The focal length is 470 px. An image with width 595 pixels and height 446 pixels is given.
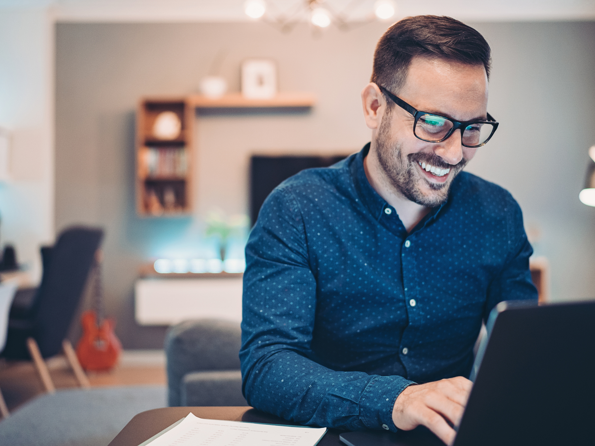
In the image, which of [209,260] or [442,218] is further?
[209,260]

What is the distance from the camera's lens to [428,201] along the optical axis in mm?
934

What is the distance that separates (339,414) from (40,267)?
3.89 m

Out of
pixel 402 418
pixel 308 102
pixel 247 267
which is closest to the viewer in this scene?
pixel 402 418

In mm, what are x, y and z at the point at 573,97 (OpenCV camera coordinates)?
(2301, -1045, 3872)

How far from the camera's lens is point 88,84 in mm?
3996

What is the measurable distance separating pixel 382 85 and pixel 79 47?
383cm

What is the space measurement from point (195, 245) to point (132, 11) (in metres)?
2.01

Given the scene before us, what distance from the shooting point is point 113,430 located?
150cm

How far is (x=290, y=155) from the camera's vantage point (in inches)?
153

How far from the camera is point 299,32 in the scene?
3921mm

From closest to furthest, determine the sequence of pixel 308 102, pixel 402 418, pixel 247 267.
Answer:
pixel 402 418, pixel 247 267, pixel 308 102

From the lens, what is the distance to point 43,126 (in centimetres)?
392

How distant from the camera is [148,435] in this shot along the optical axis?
0.63 metres

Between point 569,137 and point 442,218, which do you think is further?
point 569,137

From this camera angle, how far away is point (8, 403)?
9.17 feet

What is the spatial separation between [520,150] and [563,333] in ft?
12.8

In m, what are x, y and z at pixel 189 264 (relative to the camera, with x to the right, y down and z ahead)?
(-0.87, 0.33, 3.85)

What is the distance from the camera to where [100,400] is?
1.78 meters

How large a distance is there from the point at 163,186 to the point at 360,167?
10.2ft

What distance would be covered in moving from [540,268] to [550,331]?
351cm

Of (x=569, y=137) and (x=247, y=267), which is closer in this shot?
(x=247, y=267)

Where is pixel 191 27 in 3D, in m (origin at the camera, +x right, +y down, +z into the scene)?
(-0.89, -1.63, 3.97)
